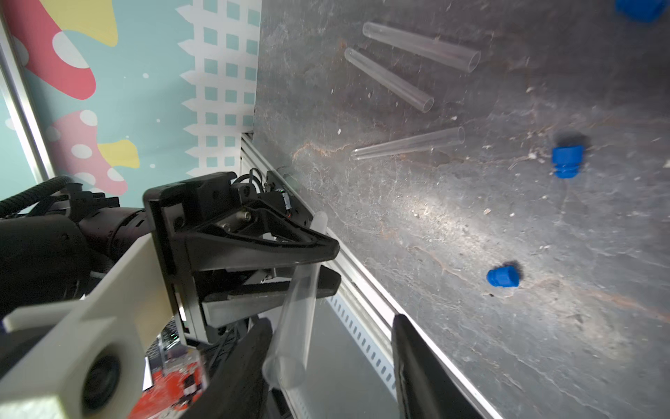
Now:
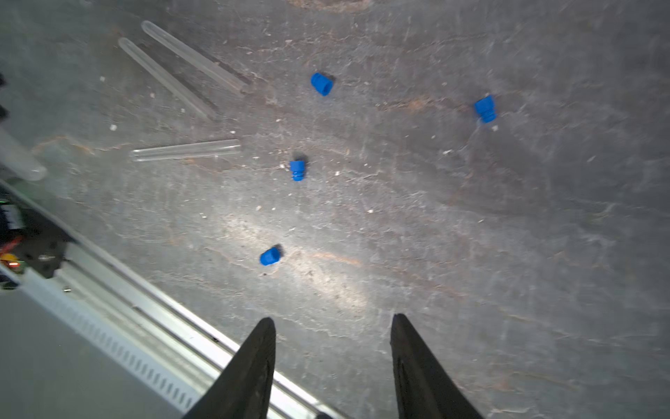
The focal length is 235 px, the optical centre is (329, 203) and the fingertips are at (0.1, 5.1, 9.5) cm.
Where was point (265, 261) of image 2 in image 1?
[495, 281]
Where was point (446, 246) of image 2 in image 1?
out of view
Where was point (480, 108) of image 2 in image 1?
out of view
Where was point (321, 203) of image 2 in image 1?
[618, 214]
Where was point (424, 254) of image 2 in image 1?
out of view
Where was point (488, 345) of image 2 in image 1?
out of view
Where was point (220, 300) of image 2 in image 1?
[429, 304]
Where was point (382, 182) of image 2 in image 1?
out of view
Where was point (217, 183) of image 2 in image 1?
[431, 179]
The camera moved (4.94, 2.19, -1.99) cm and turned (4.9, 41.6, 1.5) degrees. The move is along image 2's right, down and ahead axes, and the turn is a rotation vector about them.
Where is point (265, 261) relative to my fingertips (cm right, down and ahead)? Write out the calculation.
Same point in image 1: (495, 281)
Lens distortion: small
With the camera's turn undone = (495, 281) rotated by (-4.9, -41.6, -1.5) degrees = (306, 286)
Disparity in x = 306 − 265 = 41 px
Pixels from centre = 306 − 329 = -23 px
Depth = (focal length × move right − pixels from centre × move ahead) / disparity = (235 × 4.94 − (-23) × (-1.99)) / 41 = (1160.9 − 45.77) / 41 = 1115.13 / 41 = 27.2 cm
Right of the camera ≈ -7.5 cm
Down from the camera ≈ 6.3 cm
From the fingertips = (right, down, depth) − fingertips = (-7.5, 6.3, 27.2) − (0.1, 5.1, 9.5) = (-7.6, 1.2, 17.7) cm
Between the fingers? no
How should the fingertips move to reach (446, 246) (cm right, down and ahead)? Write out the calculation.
Same point in image 1: out of view, so can't triangulate
Depth by eye ≈ 24.3 cm
Right of the camera ≈ 12.1 cm
Down from the camera ≈ 4.2 cm
From the fingertips = (right, down, depth) − fingertips = (12.1, 4.2, 24.3) − (0.1, 5.1, 9.5) = (12.0, -0.9, 14.8) cm
Between the fingers? no
